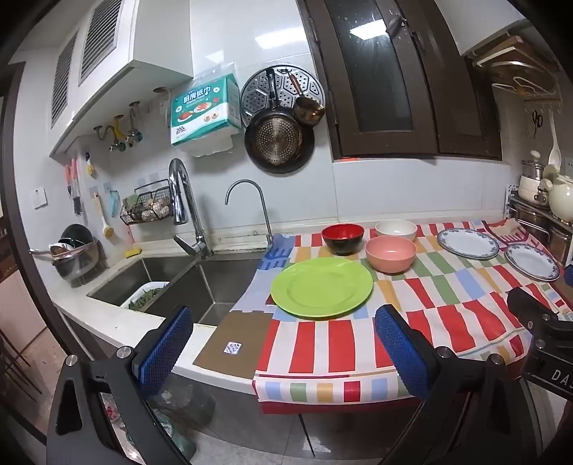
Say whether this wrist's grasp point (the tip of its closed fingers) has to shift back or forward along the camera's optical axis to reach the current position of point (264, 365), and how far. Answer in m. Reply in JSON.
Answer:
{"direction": "forward", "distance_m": 0.169}

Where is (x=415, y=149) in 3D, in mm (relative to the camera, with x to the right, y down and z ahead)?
(416, -296, 563)

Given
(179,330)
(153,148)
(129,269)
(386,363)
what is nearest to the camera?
(179,330)

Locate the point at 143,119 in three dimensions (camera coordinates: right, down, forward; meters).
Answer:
(-0.625, -0.552, 0.720)

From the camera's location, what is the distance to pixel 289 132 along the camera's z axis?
0.610 m

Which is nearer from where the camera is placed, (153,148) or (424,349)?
(424,349)

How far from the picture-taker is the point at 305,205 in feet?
2.442

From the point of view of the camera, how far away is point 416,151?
1.849 feet

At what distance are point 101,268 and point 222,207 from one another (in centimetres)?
74.7

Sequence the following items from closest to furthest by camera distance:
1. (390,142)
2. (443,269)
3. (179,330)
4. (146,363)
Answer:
(146,363) < (179,330) < (443,269) < (390,142)

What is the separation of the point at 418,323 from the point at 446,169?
1.865ft

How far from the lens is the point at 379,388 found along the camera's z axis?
22.5cm

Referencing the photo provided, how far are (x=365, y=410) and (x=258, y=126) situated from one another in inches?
29.48

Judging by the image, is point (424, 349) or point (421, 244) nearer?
point (424, 349)

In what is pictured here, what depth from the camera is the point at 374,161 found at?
62.9 centimetres

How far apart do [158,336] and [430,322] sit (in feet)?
1.283

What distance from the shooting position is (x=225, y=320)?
42.4 centimetres

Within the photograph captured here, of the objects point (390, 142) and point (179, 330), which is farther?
point (390, 142)

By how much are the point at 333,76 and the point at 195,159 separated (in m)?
0.593

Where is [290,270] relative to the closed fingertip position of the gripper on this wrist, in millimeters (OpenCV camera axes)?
(15, 33, 404)

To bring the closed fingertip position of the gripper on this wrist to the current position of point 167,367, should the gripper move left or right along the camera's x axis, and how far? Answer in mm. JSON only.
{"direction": "left", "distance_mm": 52}

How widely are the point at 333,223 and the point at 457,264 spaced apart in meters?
0.429

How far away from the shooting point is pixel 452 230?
57.8cm

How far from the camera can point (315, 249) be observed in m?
0.663

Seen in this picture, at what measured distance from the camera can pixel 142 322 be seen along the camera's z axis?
43.5cm

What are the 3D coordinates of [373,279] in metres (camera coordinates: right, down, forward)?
(0.201, 0.081, 0.460)

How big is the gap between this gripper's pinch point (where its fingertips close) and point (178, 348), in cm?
6.7
